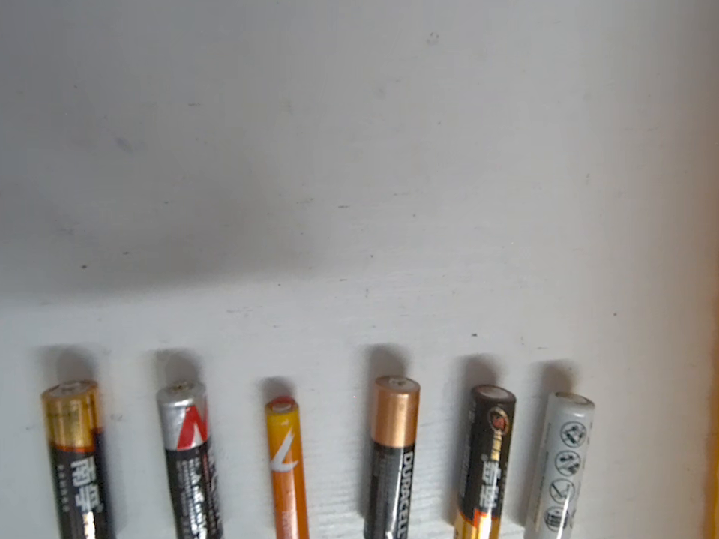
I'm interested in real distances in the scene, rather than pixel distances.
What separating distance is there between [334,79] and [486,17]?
0.048 meters

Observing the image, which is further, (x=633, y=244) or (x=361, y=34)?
(x=633, y=244)

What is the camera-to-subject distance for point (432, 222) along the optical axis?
15.3cm

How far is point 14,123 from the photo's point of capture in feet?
0.436

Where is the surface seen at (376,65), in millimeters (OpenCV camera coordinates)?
(5, -54, 145)

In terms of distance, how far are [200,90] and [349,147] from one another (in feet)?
0.141

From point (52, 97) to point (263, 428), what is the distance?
0.104m

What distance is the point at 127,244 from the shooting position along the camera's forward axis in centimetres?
14.1

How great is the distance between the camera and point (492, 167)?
0.505 feet

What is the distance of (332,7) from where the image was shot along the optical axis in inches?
5.57

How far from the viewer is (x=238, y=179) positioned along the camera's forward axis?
0.469 ft

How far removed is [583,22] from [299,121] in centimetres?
9.0

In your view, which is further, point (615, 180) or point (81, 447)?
point (615, 180)

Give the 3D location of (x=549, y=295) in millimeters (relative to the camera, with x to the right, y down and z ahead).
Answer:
(61, 8, 162)

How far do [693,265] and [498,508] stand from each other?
3.92 inches

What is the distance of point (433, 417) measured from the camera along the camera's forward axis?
0.162m

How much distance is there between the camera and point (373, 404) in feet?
0.517

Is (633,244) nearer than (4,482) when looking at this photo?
No

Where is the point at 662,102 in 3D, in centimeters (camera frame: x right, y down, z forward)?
(9.5, -4.9, 16.0)

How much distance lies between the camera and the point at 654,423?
17.5 cm
